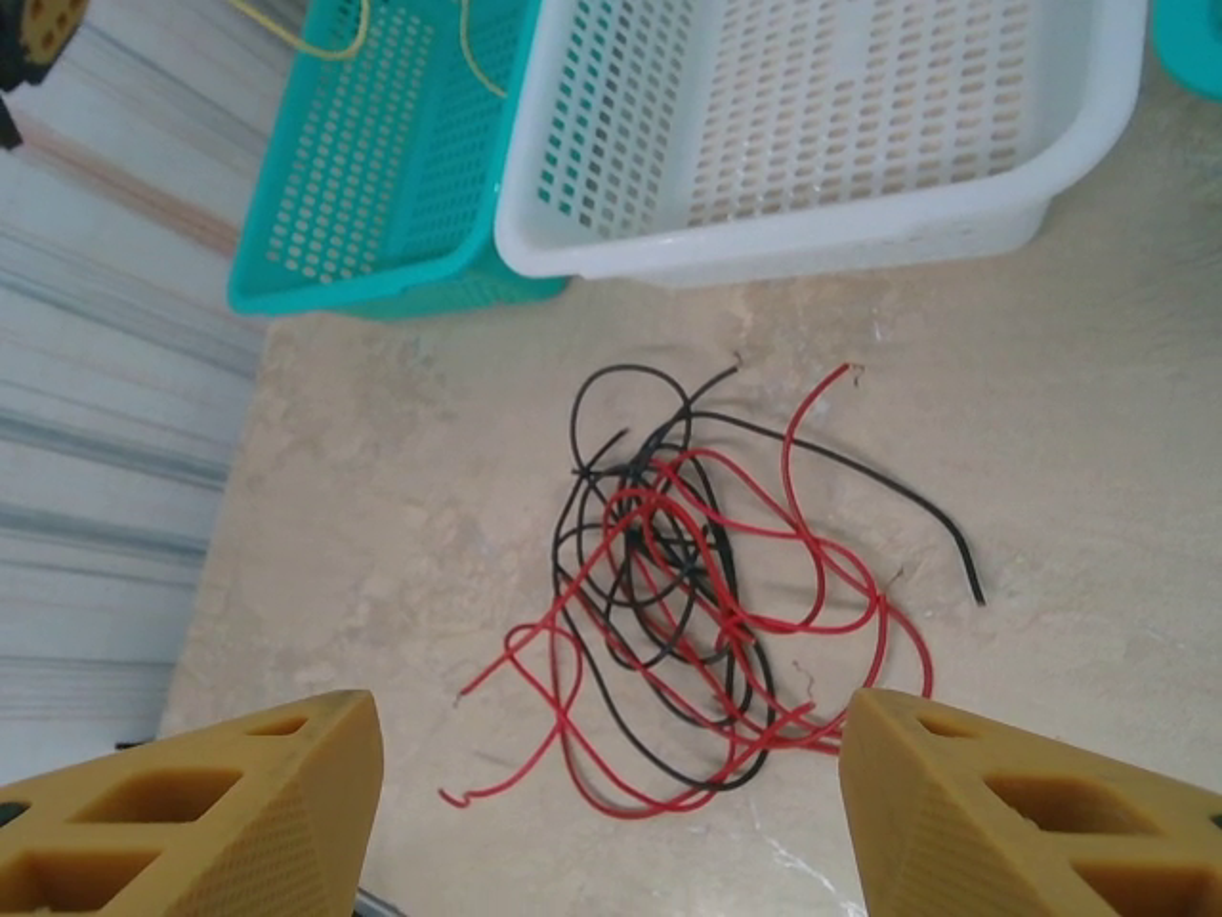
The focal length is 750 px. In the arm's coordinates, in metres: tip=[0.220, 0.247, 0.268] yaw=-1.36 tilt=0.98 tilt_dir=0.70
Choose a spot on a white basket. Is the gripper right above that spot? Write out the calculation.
White basket: pixel (707, 142)
Where the gripper would land: (991, 731)
Gap right in the picture: about -0.099 m
Gap up in the picture: about 0.325 m
Picture right, in the arm's axes = (cos(yaw), sin(yaw)) = (cos(-1.36), sin(-1.36)) = (0.209, -0.978)
Picture up, in the arm's axes = (-sin(yaw), cos(yaw)) = (0.978, 0.209)
Move = gap right * picture right + gap up * picture up = -0.099 * (0.209, -0.978) + 0.325 * (0.978, 0.209) = (0.297, 0.165) m
Goal = tip + move = (0.220, 0.247) + (0.297, 0.165) = (0.517, 0.412) m
Length of the move = sqrt(0.297^2 + 0.165^2) = 0.340 m
Lined up (within 0.02 m)? 0.340 >= 0.02, so no
